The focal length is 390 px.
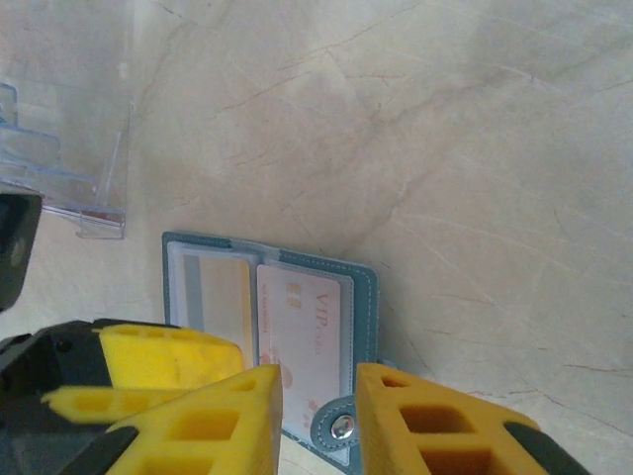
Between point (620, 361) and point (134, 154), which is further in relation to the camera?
point (134, 154)

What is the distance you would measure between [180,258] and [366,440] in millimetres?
192

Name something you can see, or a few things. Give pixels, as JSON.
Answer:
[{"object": "clear plastic stand", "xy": [69, 168]}]

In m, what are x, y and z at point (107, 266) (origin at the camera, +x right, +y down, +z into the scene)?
(-0.163, 0.022, 0.307)

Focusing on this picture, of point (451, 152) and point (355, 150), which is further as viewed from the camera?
point (355, 150)

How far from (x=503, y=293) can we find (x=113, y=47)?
0.285 m

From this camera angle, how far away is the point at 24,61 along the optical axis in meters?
0.335

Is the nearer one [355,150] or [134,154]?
[355,150]

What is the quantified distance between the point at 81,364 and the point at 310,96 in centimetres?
15.7

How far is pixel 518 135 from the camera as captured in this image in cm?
14.1

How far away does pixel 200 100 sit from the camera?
0.743ft

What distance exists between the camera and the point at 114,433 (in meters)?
0.062

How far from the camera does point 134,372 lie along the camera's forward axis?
168mm

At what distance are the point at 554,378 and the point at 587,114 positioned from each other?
9.6 cm

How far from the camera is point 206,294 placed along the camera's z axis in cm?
23.1

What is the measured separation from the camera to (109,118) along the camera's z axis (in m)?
0.278

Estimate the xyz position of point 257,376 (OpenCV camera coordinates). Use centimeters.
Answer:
(-1.2, 2.9, 8.3)

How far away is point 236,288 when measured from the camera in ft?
0.713
